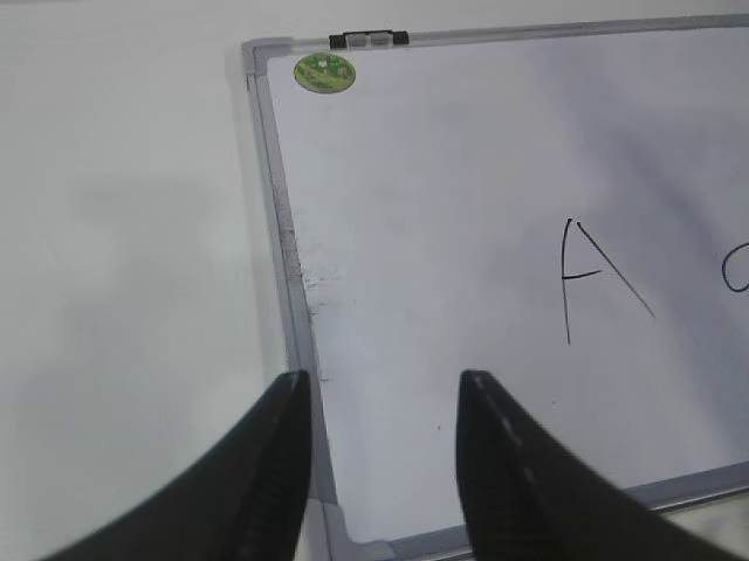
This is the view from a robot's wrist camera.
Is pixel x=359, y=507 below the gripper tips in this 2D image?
Yes.
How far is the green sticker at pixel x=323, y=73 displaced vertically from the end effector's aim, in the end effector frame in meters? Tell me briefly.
0.05 m up relative to the gripper axis.
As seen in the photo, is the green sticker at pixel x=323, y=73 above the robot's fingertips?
Yes.
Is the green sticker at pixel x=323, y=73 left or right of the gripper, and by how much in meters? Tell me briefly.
0.05 m left, roughly.
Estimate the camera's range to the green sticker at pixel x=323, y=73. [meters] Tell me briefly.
The green sticker at pixel x=323, y=73 sits about 0.51 m away.
